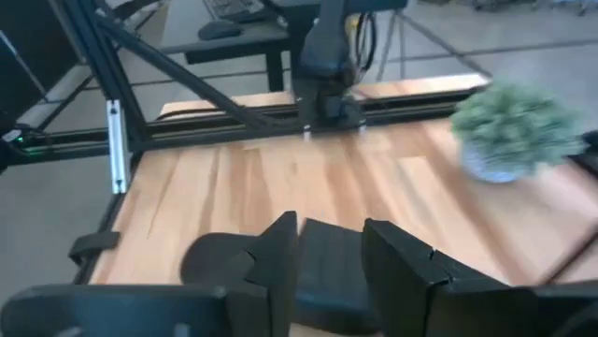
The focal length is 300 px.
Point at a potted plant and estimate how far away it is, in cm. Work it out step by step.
Position in the image: (514, 127)
Edge pixels: (497, 83), (531, 172)
Span in pixels = √((531 - 497)² + (172 - 83)²) = 95 px
Physical span ≈ 13.0 cm
Distance = focal length × physical span / span in pixels = 300 × 13.0 / 95 = 41.1 cm
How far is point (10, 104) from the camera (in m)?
2.289
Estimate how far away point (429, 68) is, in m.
2.867
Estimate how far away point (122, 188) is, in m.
0.485
